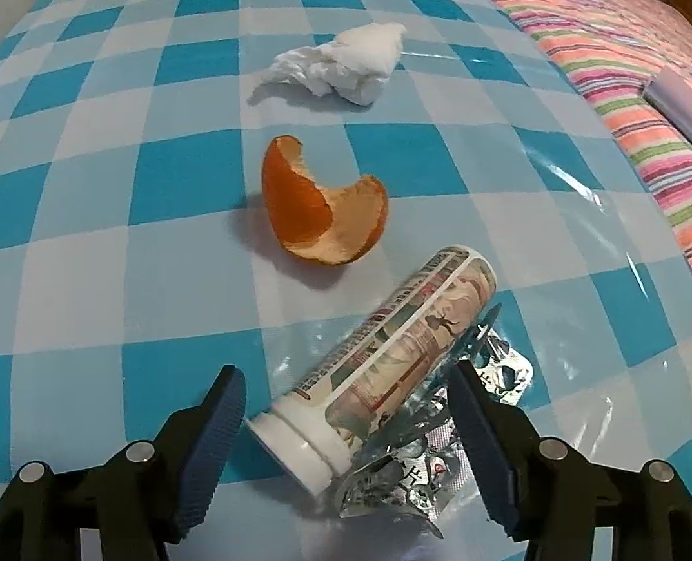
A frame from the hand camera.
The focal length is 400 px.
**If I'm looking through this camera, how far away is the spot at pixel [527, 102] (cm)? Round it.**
26 centimeters.

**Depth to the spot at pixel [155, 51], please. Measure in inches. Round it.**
9 inches.

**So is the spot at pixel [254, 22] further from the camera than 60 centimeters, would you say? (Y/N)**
N.

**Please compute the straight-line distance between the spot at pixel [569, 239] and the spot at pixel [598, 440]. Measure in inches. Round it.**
4 inches.

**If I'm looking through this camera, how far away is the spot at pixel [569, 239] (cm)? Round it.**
19 centimeters.

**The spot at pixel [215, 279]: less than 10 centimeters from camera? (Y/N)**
N.

